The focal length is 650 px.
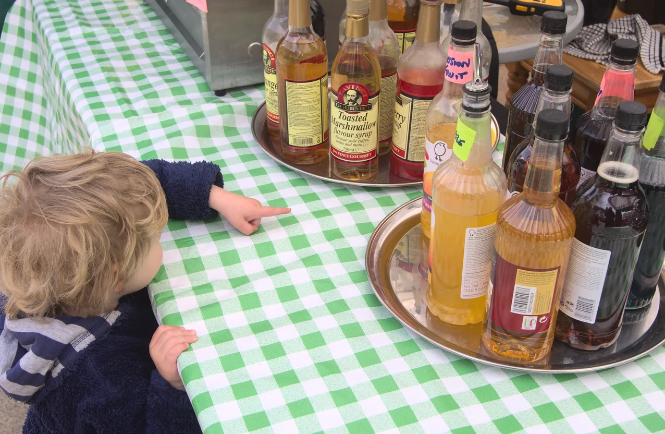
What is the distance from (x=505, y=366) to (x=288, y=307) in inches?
11.4

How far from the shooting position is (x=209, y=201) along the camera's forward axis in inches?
41.0

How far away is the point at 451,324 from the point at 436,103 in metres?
0.30

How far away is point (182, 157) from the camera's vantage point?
1.20m

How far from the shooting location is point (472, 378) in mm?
775

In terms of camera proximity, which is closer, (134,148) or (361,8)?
(361,8)

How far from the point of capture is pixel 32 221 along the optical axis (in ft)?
2.71

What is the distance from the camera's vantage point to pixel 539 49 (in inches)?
32.5

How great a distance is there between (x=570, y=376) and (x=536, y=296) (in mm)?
138

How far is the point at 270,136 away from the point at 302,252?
344 mm

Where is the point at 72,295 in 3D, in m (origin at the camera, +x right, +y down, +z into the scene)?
(-0.34, 0.10, 0.85)

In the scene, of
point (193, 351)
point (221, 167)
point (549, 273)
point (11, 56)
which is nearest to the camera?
point (549, 273)

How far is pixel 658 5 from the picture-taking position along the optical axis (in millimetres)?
2211

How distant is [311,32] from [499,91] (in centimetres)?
230

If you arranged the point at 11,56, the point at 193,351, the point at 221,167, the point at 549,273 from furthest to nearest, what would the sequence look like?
the point at 11,56 > the point at 221,167 > the point at 193,351 > the point at 549,273

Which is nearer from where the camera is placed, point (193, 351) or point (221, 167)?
point (193, 351)

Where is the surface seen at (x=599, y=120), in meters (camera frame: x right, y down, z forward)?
(0.32, -0.12, 0.80)

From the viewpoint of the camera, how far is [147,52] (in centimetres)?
161

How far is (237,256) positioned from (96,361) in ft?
0.79

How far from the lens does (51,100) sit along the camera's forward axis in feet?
5.55

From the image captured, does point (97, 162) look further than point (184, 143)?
No

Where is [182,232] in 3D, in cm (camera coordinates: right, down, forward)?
(-24, 2, 104)

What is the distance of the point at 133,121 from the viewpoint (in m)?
1.30
